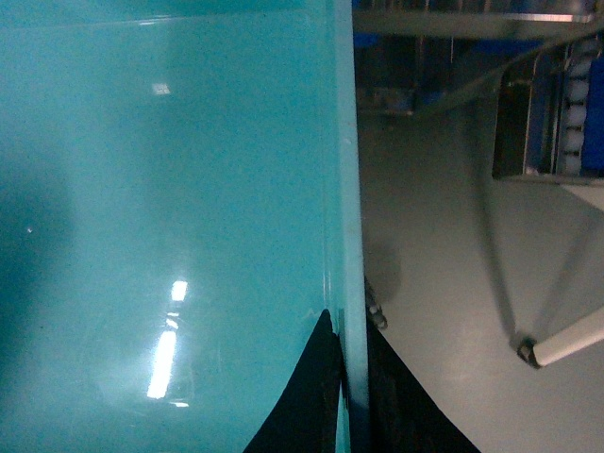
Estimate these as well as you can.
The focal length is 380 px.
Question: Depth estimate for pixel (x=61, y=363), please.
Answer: Roughly 18.0 centimeters

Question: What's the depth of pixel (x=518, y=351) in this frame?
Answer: Roughly 88.8 centimeters

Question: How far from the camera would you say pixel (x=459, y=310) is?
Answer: Roughly 88.7 centimeters

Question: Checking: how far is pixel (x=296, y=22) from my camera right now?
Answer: Roughly 17.8 centimeters

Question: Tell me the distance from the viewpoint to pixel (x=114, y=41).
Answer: Roughly 18.2 centimeters

